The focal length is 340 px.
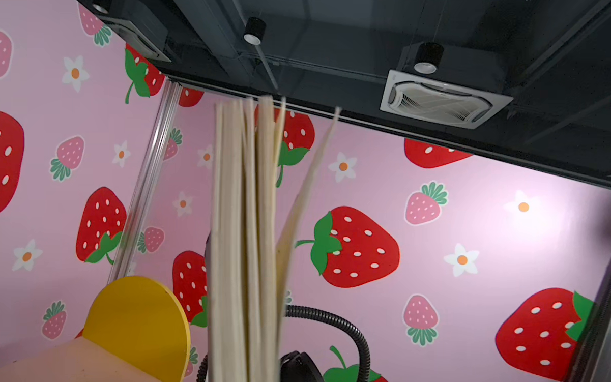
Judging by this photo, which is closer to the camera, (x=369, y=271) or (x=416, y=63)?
(x=369, y=271)

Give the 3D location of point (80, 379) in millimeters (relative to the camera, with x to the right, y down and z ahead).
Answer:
(-321, 253, 425)

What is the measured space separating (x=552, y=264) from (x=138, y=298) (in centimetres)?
77.8

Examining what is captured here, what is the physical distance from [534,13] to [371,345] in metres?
3.417

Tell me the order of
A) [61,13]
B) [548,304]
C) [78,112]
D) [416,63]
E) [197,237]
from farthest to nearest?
[416,63] > [197,237] > [548,304] > [78,112] > [61,13]

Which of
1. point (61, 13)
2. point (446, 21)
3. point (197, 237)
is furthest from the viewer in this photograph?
point (446, 21)

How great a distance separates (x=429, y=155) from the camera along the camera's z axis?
2.598ft

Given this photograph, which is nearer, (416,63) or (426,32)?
(416,63)

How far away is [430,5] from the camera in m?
3.536

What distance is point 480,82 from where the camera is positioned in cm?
316.2

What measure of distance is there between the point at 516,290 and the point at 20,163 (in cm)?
96.6

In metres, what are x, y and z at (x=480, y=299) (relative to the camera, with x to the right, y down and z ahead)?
(0.341, 0.208, 0.757)

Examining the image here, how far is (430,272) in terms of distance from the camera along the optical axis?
2.524ft

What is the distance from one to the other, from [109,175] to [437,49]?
8.385 feet

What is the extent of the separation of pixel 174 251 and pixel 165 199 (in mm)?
134

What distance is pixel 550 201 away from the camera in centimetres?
76.3

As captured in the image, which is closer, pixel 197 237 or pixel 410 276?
pixel 410 276

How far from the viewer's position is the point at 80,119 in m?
0.631

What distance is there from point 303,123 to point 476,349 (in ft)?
1.878

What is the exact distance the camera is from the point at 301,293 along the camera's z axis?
0.791 metres

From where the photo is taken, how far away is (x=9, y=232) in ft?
1.752

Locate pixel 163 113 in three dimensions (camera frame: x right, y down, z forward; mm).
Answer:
(-389, -196, 875)

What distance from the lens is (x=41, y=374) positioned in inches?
15.74
